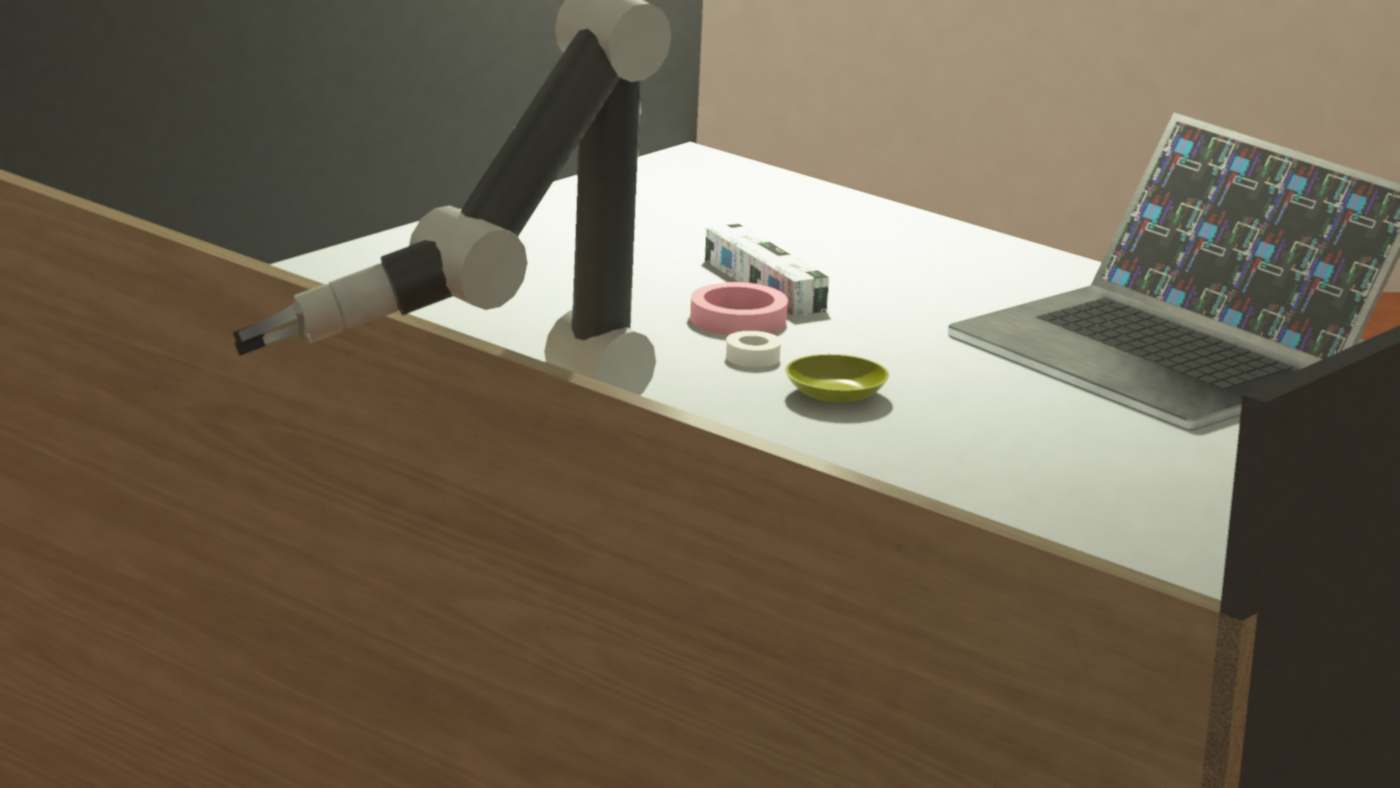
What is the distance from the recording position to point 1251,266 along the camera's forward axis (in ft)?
12.479

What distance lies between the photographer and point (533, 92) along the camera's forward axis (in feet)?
13.649

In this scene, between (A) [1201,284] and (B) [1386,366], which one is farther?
(A) [1201,284]

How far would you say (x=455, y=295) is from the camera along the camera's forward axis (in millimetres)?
3063

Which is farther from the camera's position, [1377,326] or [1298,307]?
[1377,326]

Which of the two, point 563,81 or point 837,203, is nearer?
point 563,81

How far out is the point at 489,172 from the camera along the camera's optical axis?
310.7 cm

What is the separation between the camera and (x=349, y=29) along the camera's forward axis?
390.1cm

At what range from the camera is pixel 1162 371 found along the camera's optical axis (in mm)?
3677

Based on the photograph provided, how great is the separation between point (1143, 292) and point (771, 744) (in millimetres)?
1087

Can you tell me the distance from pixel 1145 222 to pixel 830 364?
473 mm

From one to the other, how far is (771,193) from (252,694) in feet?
3.616

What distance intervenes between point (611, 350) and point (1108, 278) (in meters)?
0.834

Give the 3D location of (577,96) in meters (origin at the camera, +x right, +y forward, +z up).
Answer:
(-0.108, 3.147, 0.262)

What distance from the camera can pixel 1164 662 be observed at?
2670 mm

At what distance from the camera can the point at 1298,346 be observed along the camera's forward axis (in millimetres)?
3733

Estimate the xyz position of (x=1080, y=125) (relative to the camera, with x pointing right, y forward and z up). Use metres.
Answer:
(0.697, 6.539, 0.492)

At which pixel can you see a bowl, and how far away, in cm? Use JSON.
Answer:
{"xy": [836, 377], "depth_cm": 363.4}
